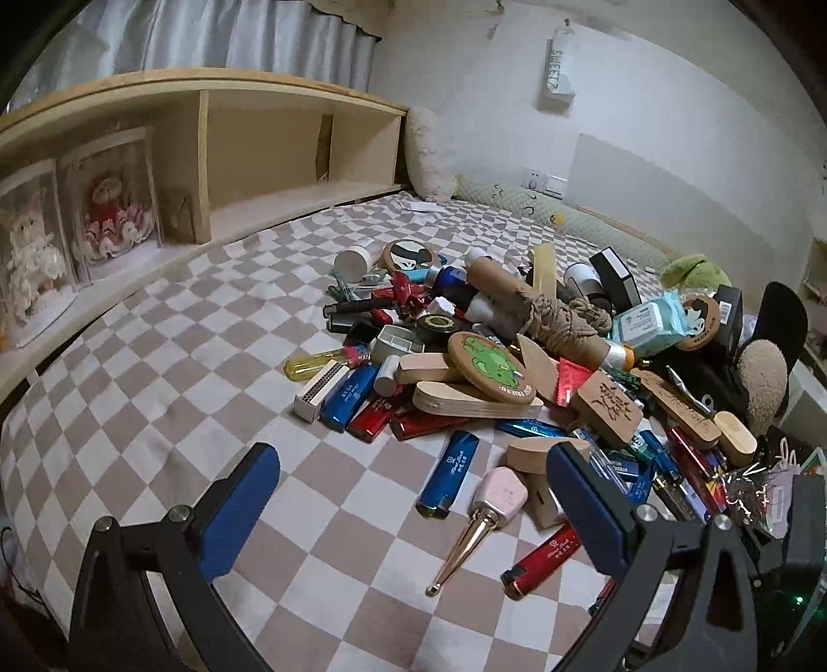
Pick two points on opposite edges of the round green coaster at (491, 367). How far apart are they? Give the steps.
True size ≈ 9.3 cm
Edges: (451, 337), (532, 400)
Size in the image = √((532 - 451)² + (400 - 337)²) = 103 px
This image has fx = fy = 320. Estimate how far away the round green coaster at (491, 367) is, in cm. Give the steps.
Distance from the camera = focal length · true size / size in the image = 320 · 9.3 / 103 = 28.9 cm
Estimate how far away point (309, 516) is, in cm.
16.9
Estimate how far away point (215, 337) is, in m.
0.27
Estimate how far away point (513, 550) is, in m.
0.18
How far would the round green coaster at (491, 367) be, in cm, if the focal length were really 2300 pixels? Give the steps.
Distance from the camera = focal length · true size / size in the image = 2300 · 9.3 / 103 = 207.7 cm
